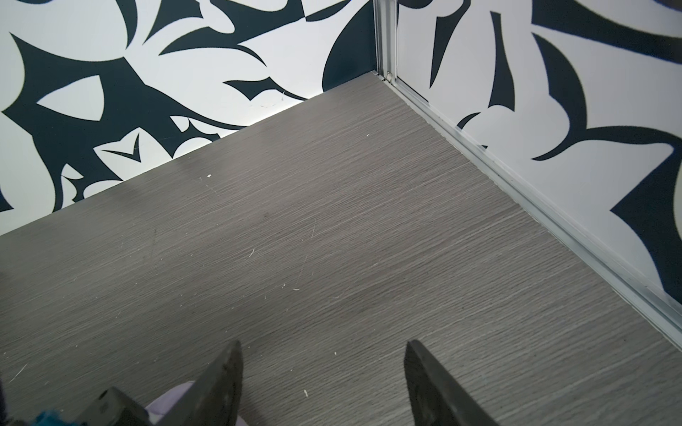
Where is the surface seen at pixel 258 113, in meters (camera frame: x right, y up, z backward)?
(-0.157, 0.213, -0.533)

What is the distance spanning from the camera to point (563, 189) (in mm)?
285

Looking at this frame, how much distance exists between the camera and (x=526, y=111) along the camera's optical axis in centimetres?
29.7

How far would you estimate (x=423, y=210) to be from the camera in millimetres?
297

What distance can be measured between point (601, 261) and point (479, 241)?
10.1 cm

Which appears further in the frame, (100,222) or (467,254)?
(100,222)

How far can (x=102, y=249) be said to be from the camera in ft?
1.346

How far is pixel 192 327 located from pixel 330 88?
50.2cm

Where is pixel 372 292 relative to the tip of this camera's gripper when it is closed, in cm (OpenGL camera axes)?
(4.9, -2.9, -16.4)

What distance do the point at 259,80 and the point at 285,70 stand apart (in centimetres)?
5.6

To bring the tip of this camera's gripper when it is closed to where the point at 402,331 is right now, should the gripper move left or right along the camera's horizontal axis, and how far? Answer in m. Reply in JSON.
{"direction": "right", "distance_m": 0.074}

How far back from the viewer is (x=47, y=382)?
298 mm

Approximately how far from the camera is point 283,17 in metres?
0.436

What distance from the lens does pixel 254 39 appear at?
443 millimetres

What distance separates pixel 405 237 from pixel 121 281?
0.417 m

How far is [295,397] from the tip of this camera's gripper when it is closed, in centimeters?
17.3

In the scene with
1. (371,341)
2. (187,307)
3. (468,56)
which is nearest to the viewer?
(371,341)

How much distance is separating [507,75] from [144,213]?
60.2 cm

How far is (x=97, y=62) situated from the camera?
1.301 feet

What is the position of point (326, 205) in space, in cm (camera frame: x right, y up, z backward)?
(-0.2, 1.2, -33.9)

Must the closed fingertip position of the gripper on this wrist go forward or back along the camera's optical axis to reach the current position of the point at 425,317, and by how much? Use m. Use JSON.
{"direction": "forward", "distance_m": 0.139}

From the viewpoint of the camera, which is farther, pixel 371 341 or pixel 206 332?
pixel 206 332

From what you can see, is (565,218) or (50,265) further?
(50,265)

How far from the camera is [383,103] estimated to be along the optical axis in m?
0.438

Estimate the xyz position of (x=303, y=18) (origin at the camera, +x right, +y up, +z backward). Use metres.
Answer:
(-0.045, 0.344, -0.447)

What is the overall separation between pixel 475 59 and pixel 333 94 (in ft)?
0.836

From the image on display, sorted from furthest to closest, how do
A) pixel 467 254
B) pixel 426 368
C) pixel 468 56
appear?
pixel 468 56 → pixel 467 254 → pixel 426 368
